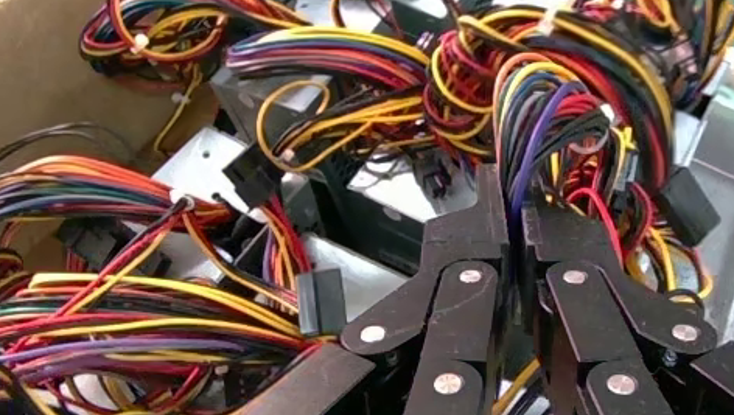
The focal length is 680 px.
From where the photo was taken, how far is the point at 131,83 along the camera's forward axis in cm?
40.4

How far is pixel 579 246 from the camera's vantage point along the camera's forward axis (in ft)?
0.404

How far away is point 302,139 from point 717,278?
0.320 m

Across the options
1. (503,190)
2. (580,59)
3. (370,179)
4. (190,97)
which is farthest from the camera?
(190,97)

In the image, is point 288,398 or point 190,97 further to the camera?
point 190,97

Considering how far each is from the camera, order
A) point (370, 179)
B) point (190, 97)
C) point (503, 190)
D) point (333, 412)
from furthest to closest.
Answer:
1. point (190, 97)
2. point (370, 179)
3. point (503, 190)
4. point (333, 412)

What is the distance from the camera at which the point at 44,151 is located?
36.0 centimetres

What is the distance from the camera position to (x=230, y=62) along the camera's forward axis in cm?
26.3

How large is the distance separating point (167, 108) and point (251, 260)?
0.586 ft

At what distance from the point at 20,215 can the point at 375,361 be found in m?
0.239

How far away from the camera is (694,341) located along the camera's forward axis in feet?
0.311

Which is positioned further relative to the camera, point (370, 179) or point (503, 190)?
point (370, 179)

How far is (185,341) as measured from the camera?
0.229 metres

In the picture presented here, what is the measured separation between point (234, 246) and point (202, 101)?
157 mm

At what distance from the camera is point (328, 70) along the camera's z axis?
259 mm

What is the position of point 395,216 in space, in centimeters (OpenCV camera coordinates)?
(1.4, 0.4, 32.1)

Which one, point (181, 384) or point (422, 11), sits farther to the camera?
point (422, 11)

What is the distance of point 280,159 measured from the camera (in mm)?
294

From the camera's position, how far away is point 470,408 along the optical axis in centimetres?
8.6

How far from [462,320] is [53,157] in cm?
24.8

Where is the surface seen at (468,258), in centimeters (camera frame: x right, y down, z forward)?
(1.9, 0.9, 12.3)

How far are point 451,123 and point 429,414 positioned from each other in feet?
0.619

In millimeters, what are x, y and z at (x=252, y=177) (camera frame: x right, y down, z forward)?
(-44, -12, 275)
